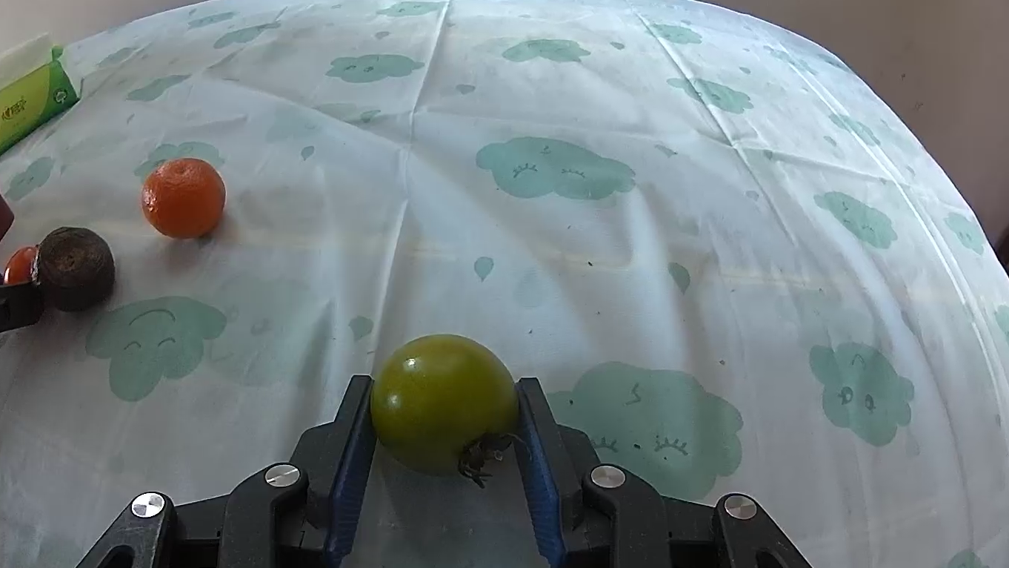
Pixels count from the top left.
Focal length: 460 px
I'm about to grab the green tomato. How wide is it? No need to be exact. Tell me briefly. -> 32 mm wide.
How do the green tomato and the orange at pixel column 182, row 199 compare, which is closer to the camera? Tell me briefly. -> The green tomato, I think.
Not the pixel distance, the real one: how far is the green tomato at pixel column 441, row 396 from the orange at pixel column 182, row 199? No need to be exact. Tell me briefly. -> 137 mm
